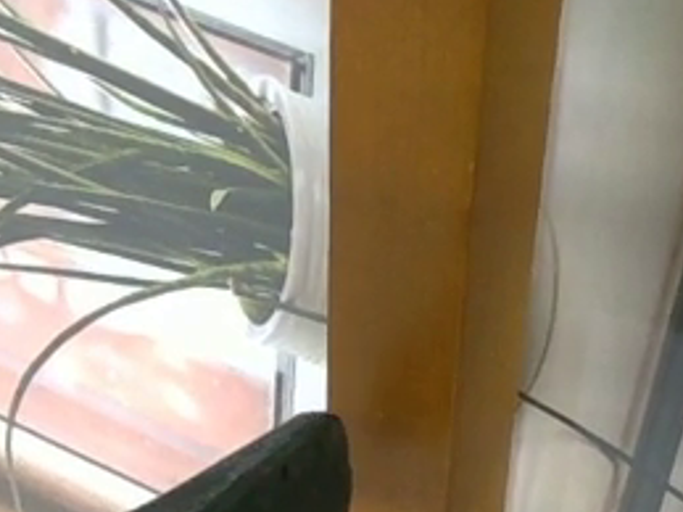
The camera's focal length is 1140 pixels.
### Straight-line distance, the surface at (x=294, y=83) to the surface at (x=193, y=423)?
7.4 cm

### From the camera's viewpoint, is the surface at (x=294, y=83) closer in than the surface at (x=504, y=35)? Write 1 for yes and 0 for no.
0

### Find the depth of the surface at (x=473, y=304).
15.1 cm

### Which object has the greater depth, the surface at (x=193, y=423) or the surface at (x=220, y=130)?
the surface at (x=193, y=423)

